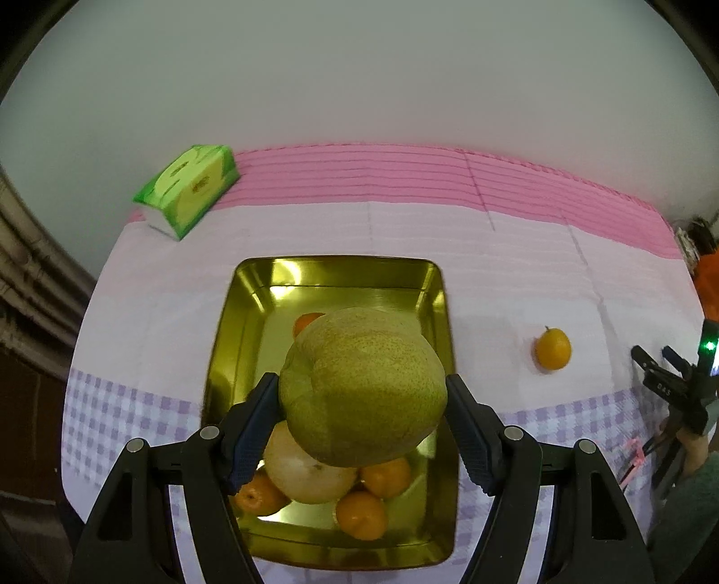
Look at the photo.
<question>Who's farther from the camera here, the spot at column 291, row 186 or the spot at column 172, row 259?</question>
<answer>the spot at column 291, row 186</answer>
<question>Say the depth of the spot at column 282, row 171. Give it in inches.</question>
<answer>14.1 in</answer>
<question>Tell me how far it is between the spot at column 172, row 259 and the spot at column 437, row 106. Give it in inches.</question>
<answer>16.8 in</answer>
<question>Is the spot at column 439, row 455 farther from the camera than the spot at column 437, row 106, or is it the other way around?</question>
<answer>the spot at column 437, row 106</answer>
<question>Where along the depth axis is the spot at column 296, row 103, counting from the camera? Give it in inches.</question>
<answer>12.7 in</answer>
